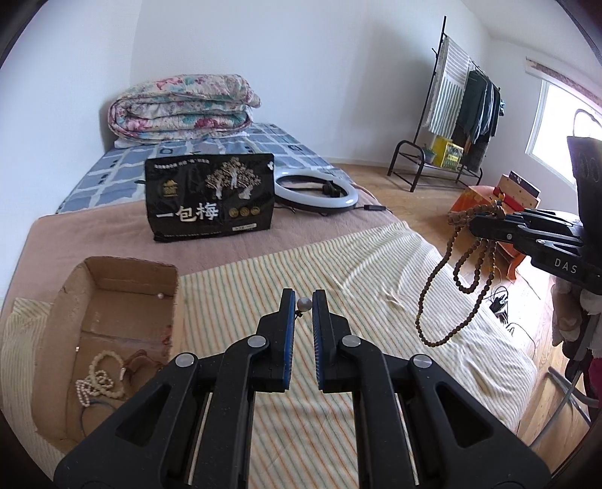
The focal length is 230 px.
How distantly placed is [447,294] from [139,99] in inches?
49.49

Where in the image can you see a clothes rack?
[463, 109]

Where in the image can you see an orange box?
[485,203]

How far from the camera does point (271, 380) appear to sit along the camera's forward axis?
2.53 inches

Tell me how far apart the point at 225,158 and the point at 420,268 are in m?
0.429

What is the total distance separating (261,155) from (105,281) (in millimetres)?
335

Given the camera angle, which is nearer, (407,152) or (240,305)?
(240,305)

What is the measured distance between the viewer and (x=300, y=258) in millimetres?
401

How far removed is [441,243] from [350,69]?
1.447 metres

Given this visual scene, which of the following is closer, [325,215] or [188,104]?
[325,215]

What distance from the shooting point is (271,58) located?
1210mm

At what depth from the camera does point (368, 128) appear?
186.7 centimetres

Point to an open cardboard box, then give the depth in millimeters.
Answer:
(113, 324), 215 millimeters

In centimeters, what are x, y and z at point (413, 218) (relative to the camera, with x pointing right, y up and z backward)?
(73.3, 12.3, -139.2)

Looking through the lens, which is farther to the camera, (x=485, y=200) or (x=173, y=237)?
(x=485, y=200)

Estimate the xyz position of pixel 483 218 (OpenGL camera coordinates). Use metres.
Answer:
(0.152, 0.016, -0.150)

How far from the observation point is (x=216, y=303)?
29.6 centimetres

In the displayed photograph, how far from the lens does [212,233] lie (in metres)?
0.401

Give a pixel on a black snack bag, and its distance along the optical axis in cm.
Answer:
(211, 199), 38.1 cm

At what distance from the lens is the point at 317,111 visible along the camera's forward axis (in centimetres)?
160.2

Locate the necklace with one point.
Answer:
[448,271]

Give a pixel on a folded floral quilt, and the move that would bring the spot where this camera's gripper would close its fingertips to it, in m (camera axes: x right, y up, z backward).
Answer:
[181,102], offset (-0.546, 0.647, -0.687)

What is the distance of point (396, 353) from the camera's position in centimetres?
27.6
